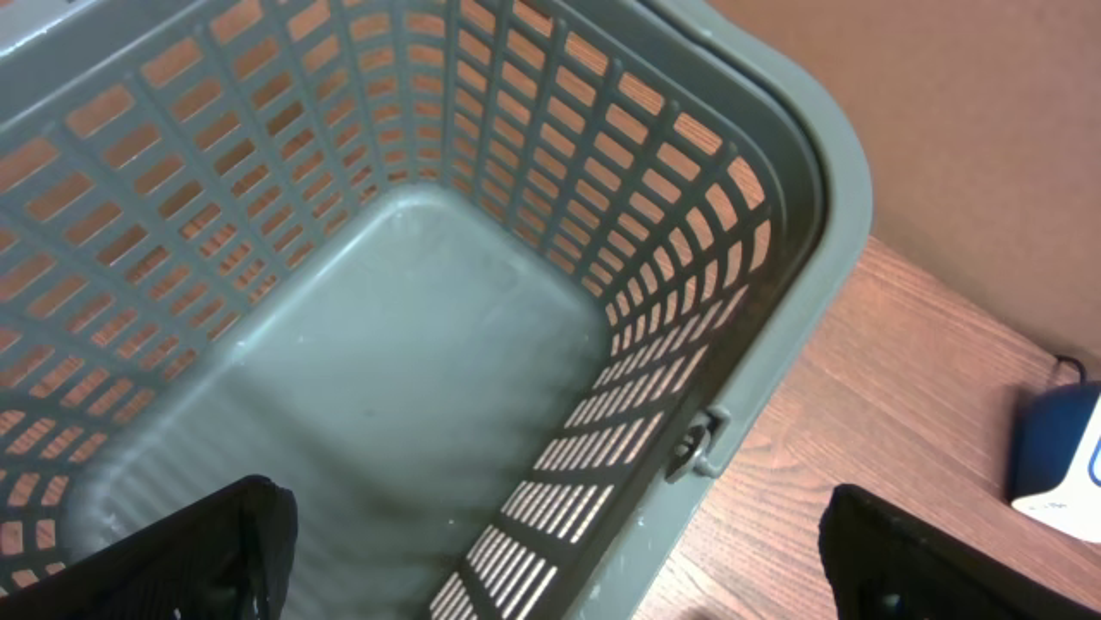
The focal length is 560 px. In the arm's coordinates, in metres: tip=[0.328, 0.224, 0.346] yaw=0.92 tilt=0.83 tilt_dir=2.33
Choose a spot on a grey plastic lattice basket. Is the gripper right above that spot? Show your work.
Grey plastic lattice basket: pixel (472, 223)
Spot straight below the gripper: (468, 518)
Gap right in the image ≈ -0.012 m
Gap up in the image ≈ 0.237 m
Image right, in the arm's axes = (cos(yaw), sin(yaw)) = (cos(0.92), sin(0.92)) = (0.606, 0.796)
Image up, in the arm's axes = (-sin(yaw), cos(yaw)) = (-0.796, 0.606)
Move = gap right × image right + gap up × image up = -0.012 × (0.606, 0.796) + 0.237 × (-0.796, 0.606) = (-0.196, 0.134) m
Target = tip + move = (0.328, 0.224) + (-0.196, 0.134) = (0.132, 0.358) m
Distance to move = √((-0.196)² + 0.134²) = 0.237 m
Lined up (within 0.02 m)? 0.237 ≥ 0.02, so no
